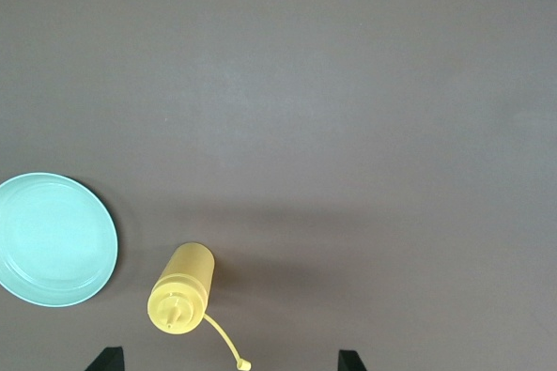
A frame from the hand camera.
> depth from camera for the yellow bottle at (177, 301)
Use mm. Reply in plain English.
378 mm.
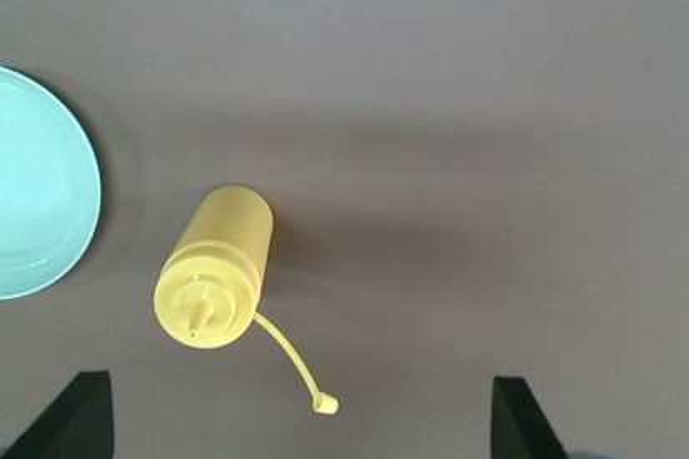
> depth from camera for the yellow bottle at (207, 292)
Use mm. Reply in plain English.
379 mm.
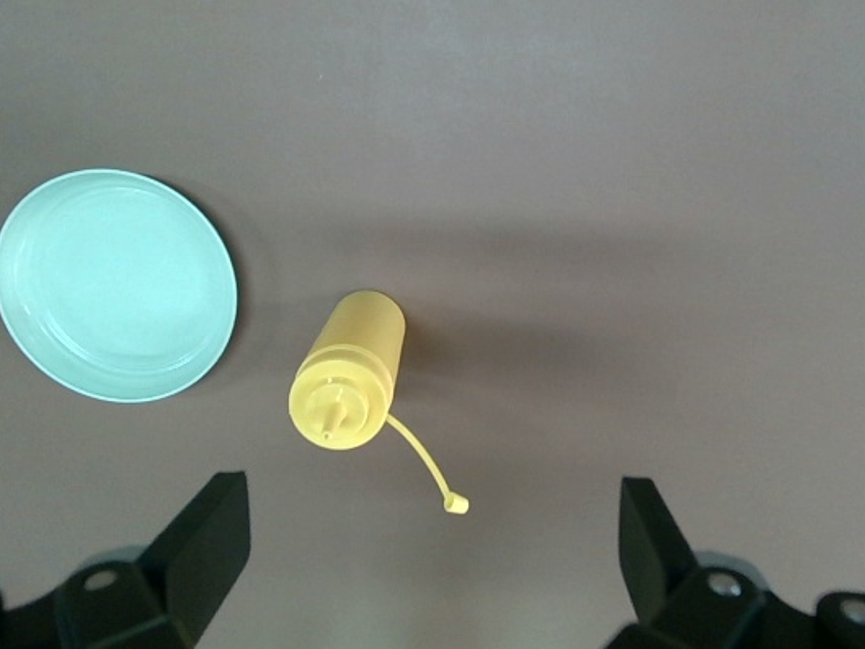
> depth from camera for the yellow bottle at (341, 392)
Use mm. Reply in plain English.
378 mm.
